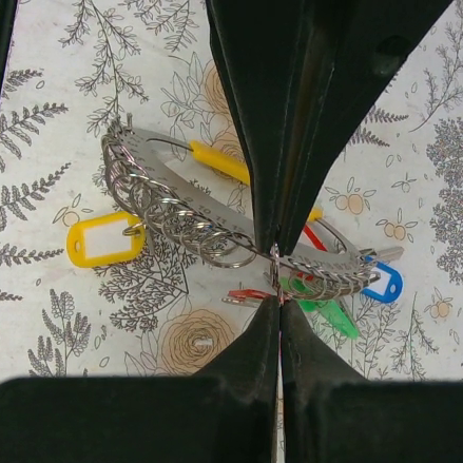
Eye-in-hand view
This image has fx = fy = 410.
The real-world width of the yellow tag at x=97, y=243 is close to 22mm.
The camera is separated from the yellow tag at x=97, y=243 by 188mm.
